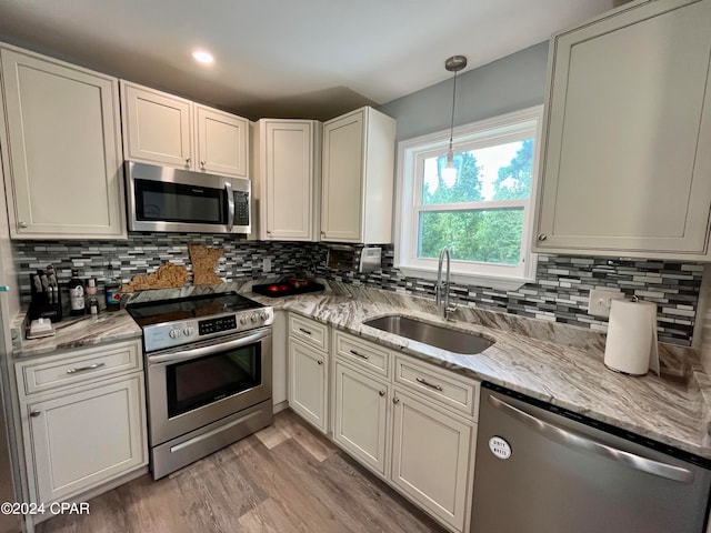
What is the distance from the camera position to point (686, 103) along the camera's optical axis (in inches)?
38.0

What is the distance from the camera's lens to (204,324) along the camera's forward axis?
5.75 ft

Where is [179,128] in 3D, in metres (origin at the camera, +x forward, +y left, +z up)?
(1.92, 1.14, 0.90)

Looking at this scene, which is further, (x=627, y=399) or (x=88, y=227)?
(x=88, y=227)

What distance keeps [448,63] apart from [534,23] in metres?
0.45

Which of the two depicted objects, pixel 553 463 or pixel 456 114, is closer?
pixel 553 463

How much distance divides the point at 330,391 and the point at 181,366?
2.94ft

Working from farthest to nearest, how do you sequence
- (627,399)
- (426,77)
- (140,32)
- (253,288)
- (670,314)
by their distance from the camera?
(253,288), (426,77), (140,32), (670,314), (627,399)

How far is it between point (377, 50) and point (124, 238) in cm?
181

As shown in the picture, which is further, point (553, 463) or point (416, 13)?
point (416, 13)

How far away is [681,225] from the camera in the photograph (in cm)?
99

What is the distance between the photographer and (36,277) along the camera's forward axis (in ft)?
5.41

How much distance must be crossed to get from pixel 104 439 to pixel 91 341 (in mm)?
540

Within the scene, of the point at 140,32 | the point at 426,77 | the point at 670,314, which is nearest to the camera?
the point at 670,314

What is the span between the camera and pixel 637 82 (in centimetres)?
105

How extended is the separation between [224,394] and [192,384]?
8.9 inches

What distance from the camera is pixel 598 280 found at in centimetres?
140

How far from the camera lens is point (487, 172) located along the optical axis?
188 cm

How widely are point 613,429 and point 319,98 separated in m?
2.44

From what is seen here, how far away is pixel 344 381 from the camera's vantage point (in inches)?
71.3

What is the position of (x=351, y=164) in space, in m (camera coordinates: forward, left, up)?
(2.13, 0.03, 0.73)

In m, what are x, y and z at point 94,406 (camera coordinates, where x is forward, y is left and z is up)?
(1.49, 1.31, -0.70)

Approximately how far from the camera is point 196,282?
7.63 ft
